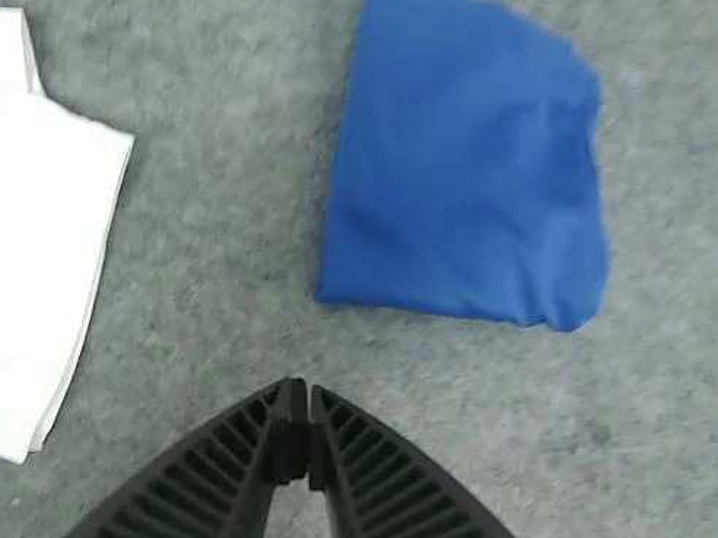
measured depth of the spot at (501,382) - 33.7 cm.
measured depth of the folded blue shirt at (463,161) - 33.0 cm.
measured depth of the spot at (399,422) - 31.6 cm.
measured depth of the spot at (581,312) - 33.2 cm.
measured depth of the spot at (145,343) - 28.6 cm.
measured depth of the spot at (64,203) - 28.2 cm.
